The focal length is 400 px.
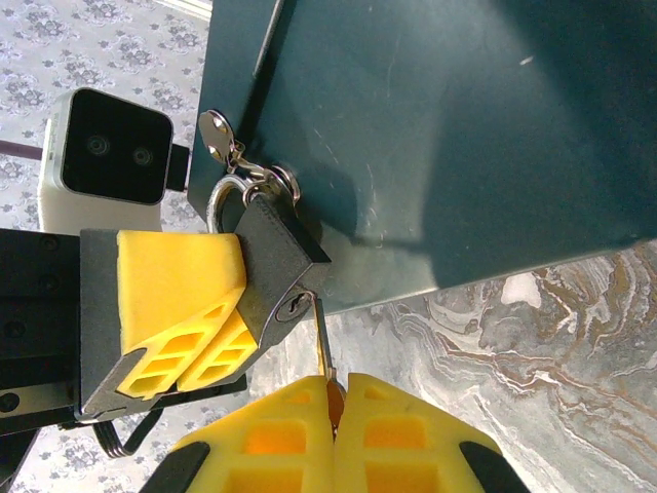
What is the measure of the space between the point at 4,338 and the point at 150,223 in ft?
0.241

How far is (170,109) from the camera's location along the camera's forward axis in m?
0.672

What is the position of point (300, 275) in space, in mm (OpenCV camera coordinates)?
(-7, 7, 96)

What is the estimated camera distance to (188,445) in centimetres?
6.4

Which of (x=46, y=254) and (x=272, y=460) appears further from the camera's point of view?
(x=46, y=254)

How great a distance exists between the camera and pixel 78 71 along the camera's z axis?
0.630 m

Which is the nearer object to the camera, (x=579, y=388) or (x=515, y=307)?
(x=579, y=388)

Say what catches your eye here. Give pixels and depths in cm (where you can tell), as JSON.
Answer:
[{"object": "blue painted box", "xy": [441, 134]}, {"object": "small dark padlock", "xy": [269, 252], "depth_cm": 10.4}, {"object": "keyhole", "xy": [295, 304], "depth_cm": 10.7}, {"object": "key", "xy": [322, 344]}]

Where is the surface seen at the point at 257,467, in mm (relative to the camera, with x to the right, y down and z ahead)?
(-11, 33, 59)

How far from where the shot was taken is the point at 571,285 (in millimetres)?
147

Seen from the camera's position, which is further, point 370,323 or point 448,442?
point 370,323

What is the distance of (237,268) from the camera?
110 millimetres

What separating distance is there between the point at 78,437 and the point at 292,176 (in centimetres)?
67.9

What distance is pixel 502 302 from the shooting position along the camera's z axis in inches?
7.00

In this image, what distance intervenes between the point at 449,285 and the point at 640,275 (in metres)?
0.088

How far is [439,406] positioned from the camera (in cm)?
20.3

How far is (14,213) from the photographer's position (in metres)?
0.590

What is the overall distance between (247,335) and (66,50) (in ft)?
2.349
